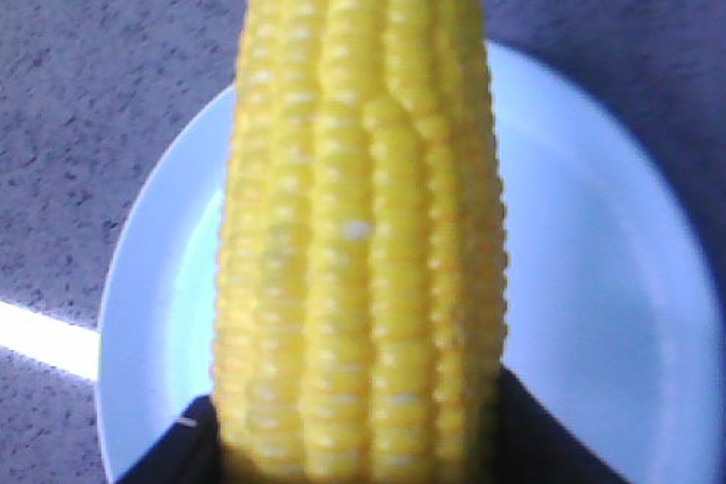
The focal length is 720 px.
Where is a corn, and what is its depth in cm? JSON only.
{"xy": [360, 330], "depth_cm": 8.6}
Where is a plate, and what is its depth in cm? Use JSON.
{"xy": [615, 344], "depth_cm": 17.3}
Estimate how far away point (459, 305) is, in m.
0.091
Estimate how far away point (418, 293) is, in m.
0.089
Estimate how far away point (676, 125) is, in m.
0.184
